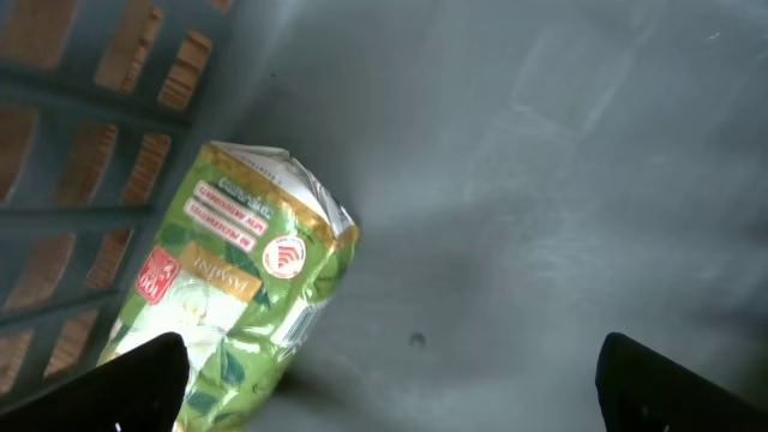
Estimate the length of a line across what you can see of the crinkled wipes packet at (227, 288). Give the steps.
Real size ≈ 5.5 cm
Edge pixels: (154, 248), (308, 332)
Apparent size = √((308 − 154)² + (332 − 248)²) = 175 px
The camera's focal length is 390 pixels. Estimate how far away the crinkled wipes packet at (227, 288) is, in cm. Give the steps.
Depth = focal length × real size ÷ apparent size = 390 × 5.5 ÷ 175 = 12.3 cm
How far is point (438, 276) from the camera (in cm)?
15.6
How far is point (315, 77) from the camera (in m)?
0.150
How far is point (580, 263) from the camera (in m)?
0.149
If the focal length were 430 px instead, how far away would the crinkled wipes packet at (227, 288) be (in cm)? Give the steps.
Depth = focal length × real size ÷ apparent size = 430 × 5.5 ÷ 175 = 13.5 cm
